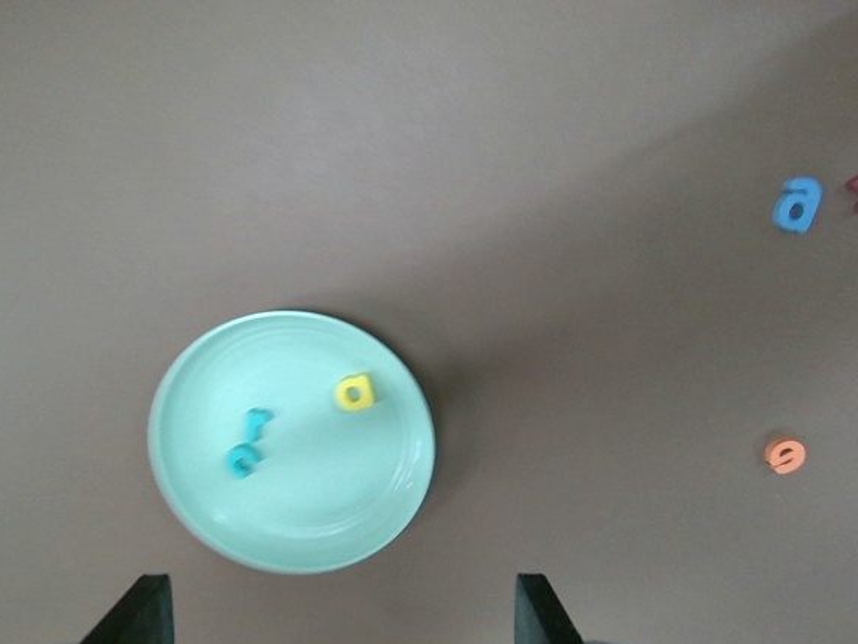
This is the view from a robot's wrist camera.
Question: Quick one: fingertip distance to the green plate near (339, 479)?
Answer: 269 mm

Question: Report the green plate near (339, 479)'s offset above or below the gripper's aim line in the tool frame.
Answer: 44 mm down

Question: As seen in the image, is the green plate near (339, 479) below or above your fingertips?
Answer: above

